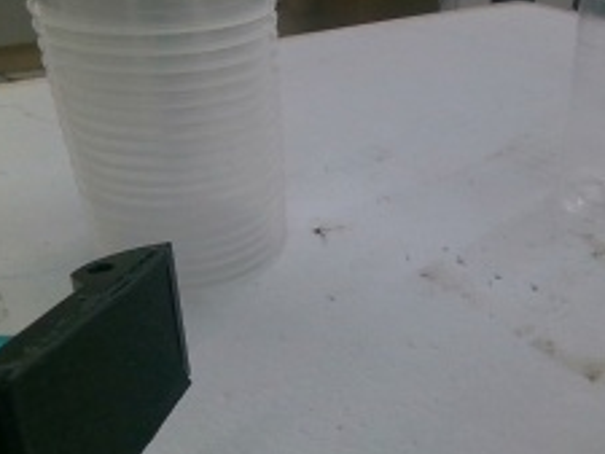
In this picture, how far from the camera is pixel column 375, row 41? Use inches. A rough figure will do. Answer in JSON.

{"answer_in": 20}

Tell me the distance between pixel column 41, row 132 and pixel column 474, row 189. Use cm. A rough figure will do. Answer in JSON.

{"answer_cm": 22}

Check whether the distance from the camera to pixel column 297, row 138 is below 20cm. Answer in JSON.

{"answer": false}

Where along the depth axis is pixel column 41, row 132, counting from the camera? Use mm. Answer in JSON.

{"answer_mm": 329}

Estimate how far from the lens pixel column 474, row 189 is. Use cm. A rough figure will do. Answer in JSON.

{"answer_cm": 27}

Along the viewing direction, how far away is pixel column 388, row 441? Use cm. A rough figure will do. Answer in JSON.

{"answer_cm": 15}

